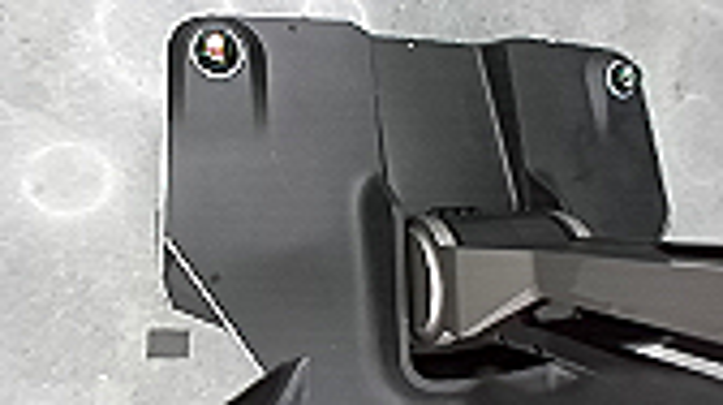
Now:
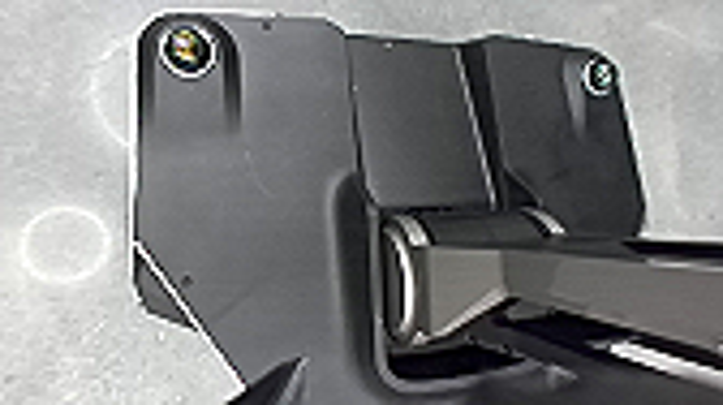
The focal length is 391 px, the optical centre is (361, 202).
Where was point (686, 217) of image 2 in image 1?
[706, 220]
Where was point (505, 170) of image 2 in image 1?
[527, 170]
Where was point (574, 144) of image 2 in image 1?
[596, 145]
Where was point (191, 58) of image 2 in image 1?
[220, 58]
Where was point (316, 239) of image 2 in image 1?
[341, 237]
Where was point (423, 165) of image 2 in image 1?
[445, 166]
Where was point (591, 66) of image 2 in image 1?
[613, 68]
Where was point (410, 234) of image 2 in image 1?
[436, 234]
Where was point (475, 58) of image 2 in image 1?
[497, 58]
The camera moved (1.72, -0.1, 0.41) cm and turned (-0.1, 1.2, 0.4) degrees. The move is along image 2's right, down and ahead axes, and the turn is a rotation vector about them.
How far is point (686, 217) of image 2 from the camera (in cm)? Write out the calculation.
In image 1: (706, 220)
Lens distortion: small
With the camera's turn undone = (706, 220) rotated by (0.1, -1.2, -0.4) degrees = (692, 217)
Parallax in x = 692 - 686 = 6 px, too small to triangulate
Depth ≈ 101.3 cm
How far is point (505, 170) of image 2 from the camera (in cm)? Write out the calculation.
In image 1: (527, 170)
Lens distortion: small
With the camera's turn undone = (527, 170) rotated by (0.1, -1.2, -0.4) degrees = (517, 168)
Parallax in x = 517 - 505 = 12 px
Pixels from centre = 517 - 361 = 156 px
Depth = (focal length × move right - pixels from centre × move ahead) / parallax = (391 × 1.72 - 156 × 0.41) / 12 = (672.52 - 63.96) / 12 = 608.56 / 12 = 50.7 cm
